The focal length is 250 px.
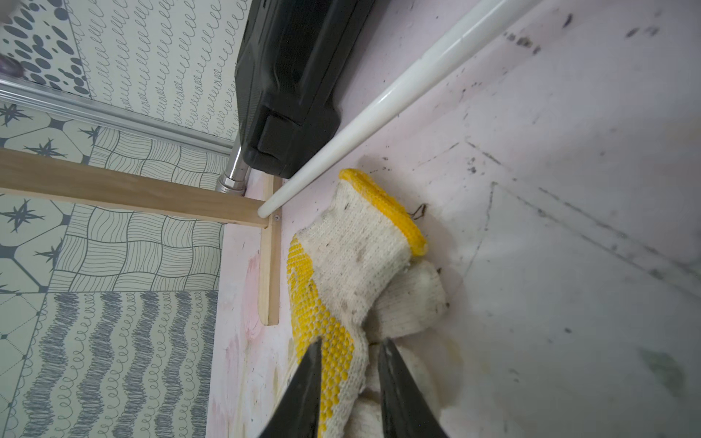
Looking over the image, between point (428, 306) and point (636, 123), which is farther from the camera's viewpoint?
point (428, 306)

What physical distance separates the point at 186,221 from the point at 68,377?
29.5 centimetres

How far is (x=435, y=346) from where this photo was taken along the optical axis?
4.47 inches

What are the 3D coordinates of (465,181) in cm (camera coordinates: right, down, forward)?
(5.4, -1.4, 11.2)

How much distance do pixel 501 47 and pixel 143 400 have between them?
667 millimetres

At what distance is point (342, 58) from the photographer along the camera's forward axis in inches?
6.56

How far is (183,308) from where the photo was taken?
512mm

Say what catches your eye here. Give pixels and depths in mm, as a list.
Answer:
- glove [352,257]: 138 mm

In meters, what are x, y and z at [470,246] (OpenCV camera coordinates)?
(0.053, 0.013, 0.106)

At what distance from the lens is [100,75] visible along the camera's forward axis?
1.447ft

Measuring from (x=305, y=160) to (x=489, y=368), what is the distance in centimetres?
17.8

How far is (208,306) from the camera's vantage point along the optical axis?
540 mm

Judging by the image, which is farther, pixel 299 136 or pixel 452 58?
pixel 299 136

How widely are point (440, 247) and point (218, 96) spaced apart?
0.546 m

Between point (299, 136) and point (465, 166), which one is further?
point (299, 136)

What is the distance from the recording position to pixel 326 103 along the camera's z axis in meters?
0.191

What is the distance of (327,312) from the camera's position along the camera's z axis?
14.1 cm

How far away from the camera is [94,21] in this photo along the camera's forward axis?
360 mm
